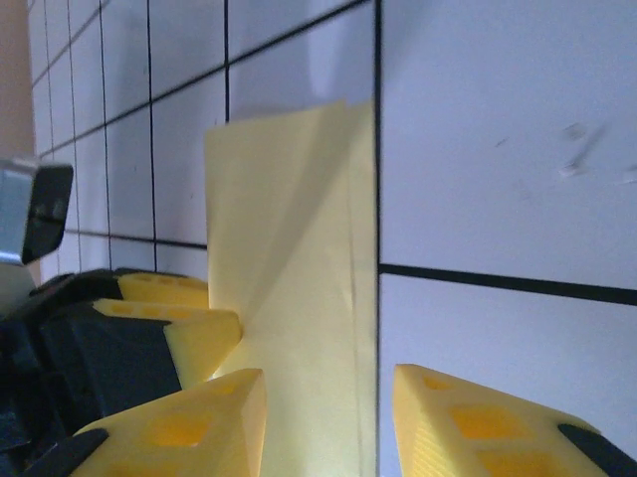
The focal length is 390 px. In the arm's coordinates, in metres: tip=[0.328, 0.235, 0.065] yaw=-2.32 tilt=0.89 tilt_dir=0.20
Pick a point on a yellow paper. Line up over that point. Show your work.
Yellow paper: pixel (291, 258)
Spot straight below the gripper: (440, 344)
Error right in the picture: about -0.073 m
Error up in the picture: about 0.028 m
Picture right, in the arm's axes = (cos(yaw), sin(yaw)) = (cos(-2.32), sin(-2.32)) = (-0.681, -0.732)
Picture up, in the arm's axes = (-sin(yaw), cos(yaw)) = (0.732, -0.681)
Move = error right * picture right + error up * picture up = -0.073 * (-0.681, -0.732) + 0.028 * (0.732, -0.681) = (0.070, 0.034) m
Goal = tip + move = (0.328, 0.235) + (0.070, 0.034) = (0.398, 0.269) m
Distance to move = sqrt(0.070^2 + 0.034^2) = 0.078 m
Already lined up (within 0.02 m)? 0.078 >= 0.02, so no
